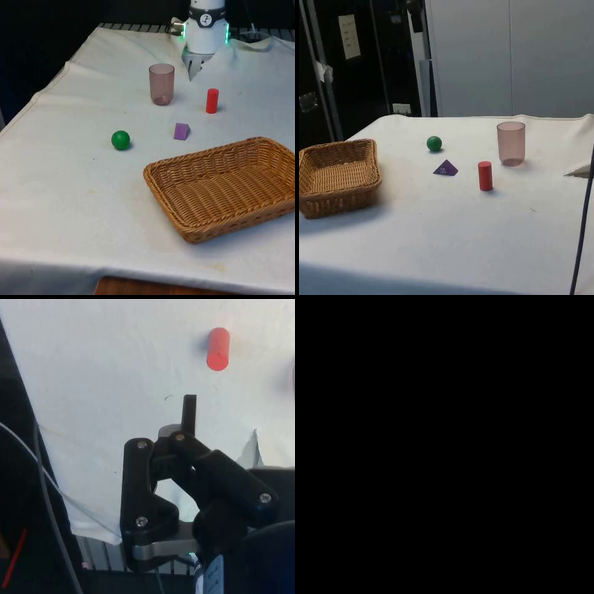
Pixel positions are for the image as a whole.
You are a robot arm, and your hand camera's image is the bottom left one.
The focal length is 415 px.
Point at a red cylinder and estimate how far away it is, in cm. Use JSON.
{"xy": [218, 349], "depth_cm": 52.7}
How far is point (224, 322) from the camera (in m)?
0.559
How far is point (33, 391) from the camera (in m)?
0.651
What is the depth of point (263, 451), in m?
0.711
